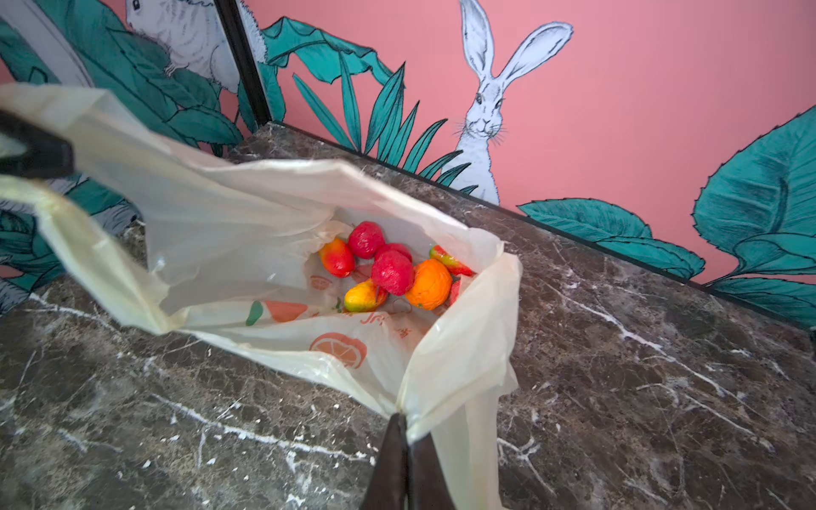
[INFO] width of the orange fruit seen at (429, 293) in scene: 2.0 in.
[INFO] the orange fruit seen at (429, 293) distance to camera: 15.5 in.
